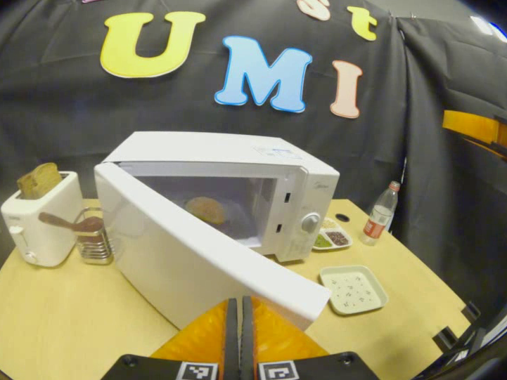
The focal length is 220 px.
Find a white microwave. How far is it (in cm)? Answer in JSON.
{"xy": [239, 154], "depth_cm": 42.3}
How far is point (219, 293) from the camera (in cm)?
17.1
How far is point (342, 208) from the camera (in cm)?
82.5
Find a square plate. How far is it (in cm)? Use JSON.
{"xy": [354, 290], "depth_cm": 45.2}
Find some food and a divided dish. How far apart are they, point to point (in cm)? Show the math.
Food: pixel (206, 208), depth ≈ 56.7 cm
Divided dish: pixel (329, 239), depth ≈ 61.2 cm
Gap in the image plane ≈ 36.4 cm
Depth gap = 61.2 - 56.7 = 4.5 cm
Straight-line distance = √(gap in the image plane² + depth gap²) = √(36.4² + 4.5²) = 36.7 cm
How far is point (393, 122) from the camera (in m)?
0.843
